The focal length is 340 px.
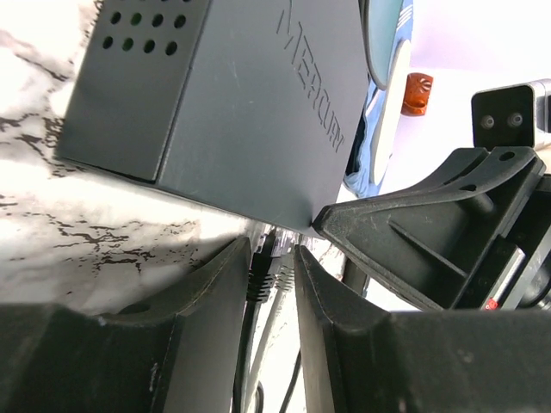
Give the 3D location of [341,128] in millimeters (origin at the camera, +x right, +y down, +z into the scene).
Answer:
(31, -40, 164)

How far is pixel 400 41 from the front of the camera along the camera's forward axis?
0.43m

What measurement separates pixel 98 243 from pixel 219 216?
5.4cm

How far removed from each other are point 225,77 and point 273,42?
0.075ft

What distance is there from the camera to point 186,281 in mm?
99

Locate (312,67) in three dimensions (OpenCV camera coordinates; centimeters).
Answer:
(1.1, -4.6, 10.9)

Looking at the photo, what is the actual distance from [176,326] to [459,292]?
149 mm

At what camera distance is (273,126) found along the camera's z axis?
0.295 feet

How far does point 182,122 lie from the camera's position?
2.17 inches

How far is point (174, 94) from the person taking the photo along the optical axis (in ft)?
0.18

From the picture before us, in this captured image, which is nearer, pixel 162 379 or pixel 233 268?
pixel 162 379

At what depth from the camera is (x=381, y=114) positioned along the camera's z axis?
412mm

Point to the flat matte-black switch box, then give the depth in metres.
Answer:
[241, 95], 0.071 metres

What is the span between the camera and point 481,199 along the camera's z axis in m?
0.17

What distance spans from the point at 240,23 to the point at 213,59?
0.01m

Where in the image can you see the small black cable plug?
(261,273)

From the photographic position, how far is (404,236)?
16.4 centimetres

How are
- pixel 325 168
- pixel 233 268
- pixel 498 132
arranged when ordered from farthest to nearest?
1. pixel 498 132
2. pixel 325 168
3. pixel 233 268

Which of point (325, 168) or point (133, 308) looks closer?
point (133, 308)
